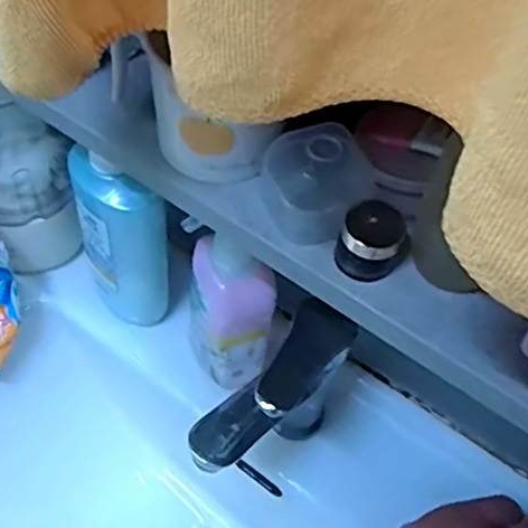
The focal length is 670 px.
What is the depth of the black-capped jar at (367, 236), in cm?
31.3
